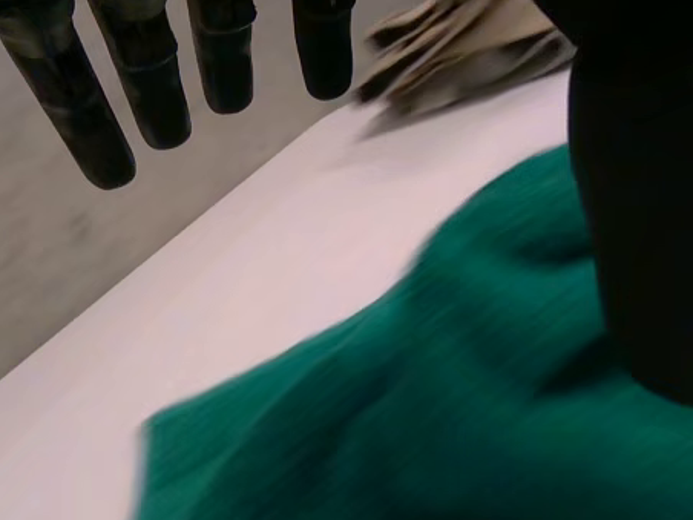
The spot at (200, 105) is how far from the camera?
~75.8 centimetres

From the camera, how far is the spot at (178, 335)?
~42.9 centimetres

The spot at (29, 260) — depth?
~59.1 centimetres

